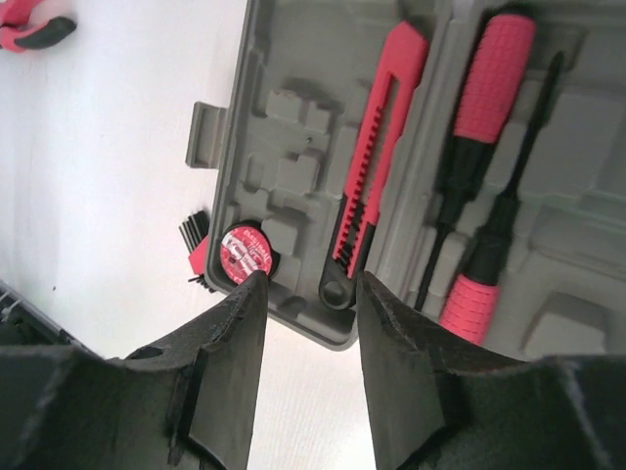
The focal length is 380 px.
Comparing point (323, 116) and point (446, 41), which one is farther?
point (323, 116)

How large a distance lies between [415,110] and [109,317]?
34.8 centimetres

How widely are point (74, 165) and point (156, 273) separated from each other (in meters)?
0.148

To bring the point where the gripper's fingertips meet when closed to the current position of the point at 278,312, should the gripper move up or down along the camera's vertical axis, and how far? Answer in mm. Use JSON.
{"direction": "down", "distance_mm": 33}

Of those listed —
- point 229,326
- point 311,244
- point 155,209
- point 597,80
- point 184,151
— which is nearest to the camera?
point 229,326

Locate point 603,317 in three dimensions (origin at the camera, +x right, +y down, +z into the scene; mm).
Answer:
(128, 37, 168)

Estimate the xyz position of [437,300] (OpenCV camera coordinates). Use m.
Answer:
(0.062, 0.034, 0.195)

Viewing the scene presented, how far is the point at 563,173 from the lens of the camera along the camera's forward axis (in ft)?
0.534

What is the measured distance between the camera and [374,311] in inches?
4.10

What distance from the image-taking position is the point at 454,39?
173mm

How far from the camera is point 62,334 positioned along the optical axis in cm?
42.4

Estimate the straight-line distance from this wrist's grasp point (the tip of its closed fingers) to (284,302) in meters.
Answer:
0.104

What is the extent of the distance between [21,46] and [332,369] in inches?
16.55

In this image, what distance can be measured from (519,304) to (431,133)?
93 mm

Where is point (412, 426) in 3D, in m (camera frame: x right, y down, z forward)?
(0.017, 0.034, 0.067)

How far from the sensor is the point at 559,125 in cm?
16.1

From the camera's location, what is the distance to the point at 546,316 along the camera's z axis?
0.171 m

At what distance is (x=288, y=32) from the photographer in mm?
232

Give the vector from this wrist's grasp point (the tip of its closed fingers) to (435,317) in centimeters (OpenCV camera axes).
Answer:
(6.5, 2.7, 5.1)

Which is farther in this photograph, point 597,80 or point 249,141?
point 249,141

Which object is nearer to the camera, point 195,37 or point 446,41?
point 446,41

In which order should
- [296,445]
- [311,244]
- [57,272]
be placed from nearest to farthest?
[311,244] → [296,445] → [57,272]

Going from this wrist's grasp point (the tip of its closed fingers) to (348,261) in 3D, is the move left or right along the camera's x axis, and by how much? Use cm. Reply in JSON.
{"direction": "right", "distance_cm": 2.0}

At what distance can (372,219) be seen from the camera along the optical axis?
0.207 meters

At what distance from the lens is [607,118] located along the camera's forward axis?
15.4 cm

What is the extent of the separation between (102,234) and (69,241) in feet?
0.191

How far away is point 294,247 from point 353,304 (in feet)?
0.171
